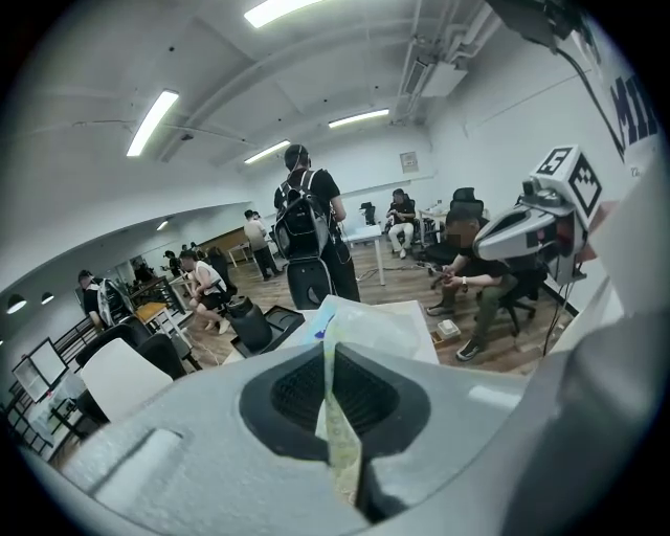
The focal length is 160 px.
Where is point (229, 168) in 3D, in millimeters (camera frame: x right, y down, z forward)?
(-3062, -2944, 3861)

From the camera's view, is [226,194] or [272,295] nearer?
[272,295]

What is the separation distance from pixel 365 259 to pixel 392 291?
53.16 inches

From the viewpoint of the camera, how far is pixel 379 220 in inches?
182.69

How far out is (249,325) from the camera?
55.1 cm

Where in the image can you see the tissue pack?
(370, 333)

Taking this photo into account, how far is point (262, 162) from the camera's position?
4.330 meters

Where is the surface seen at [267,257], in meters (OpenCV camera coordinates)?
(-1.522, -0.197, 3.627)

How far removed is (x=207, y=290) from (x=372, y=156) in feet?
16.078

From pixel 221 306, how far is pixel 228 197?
3.369 meters

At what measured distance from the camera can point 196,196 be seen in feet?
9.579

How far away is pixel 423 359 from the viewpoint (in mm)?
388

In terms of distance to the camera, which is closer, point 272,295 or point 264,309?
point 264,309

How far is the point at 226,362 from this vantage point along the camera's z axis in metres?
0.538

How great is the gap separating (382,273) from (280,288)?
6.495 feet

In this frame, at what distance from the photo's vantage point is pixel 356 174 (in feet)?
13.698

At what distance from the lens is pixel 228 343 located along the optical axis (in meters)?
1.719

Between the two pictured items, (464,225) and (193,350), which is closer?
(464,225)
